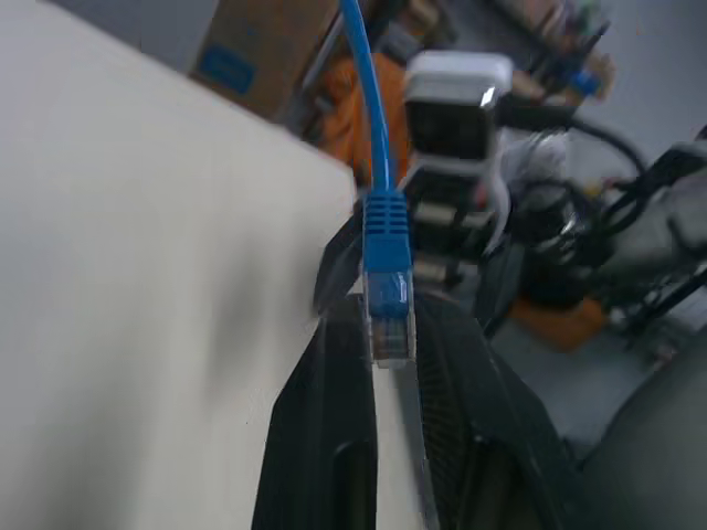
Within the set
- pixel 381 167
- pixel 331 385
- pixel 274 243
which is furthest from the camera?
pixel 274 243

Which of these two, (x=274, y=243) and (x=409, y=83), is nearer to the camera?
(x=409, y=83)

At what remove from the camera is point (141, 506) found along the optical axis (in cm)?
17.2

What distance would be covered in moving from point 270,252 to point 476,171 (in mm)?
187

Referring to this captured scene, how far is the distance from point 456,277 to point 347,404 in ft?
0.567

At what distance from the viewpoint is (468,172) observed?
219 mm

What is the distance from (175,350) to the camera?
0.762 feet

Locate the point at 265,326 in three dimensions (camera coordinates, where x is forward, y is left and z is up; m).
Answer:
(0.287, 0.058, -0.039)

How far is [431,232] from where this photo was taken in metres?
0.229

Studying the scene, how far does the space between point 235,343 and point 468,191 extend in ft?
0.523

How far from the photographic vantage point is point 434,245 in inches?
9.12

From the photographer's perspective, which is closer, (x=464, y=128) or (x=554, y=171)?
(x=464, y=128)

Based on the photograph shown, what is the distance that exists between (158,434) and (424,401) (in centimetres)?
15.9

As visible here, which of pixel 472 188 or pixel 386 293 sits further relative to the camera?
pixel 472 188

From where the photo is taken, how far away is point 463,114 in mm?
187

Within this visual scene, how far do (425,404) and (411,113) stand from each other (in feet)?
0.487

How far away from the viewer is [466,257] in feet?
0.758

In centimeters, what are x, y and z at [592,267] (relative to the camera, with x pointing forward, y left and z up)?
(32.6, -18.0, -0.1)

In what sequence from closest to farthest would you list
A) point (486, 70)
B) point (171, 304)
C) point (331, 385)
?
point (331, 385)
point (486, 70)
point (171, 304)

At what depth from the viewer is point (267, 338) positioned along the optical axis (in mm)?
280

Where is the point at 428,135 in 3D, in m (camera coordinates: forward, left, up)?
(0.205, -0.035, 0.062)

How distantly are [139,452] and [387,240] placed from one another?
157 mm

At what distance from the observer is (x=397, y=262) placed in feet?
0.313
